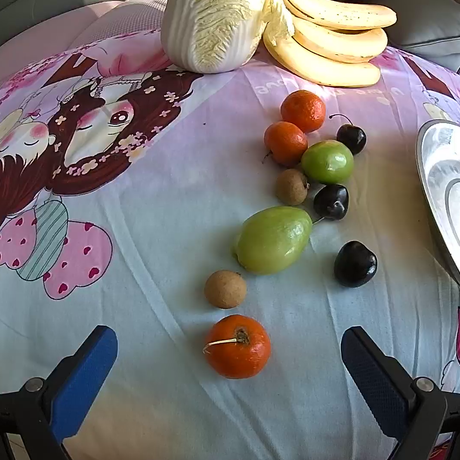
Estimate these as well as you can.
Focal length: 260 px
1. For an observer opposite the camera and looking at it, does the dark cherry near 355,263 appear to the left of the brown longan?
Yes
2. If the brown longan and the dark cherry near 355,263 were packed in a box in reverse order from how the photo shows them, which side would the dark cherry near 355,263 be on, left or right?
Left
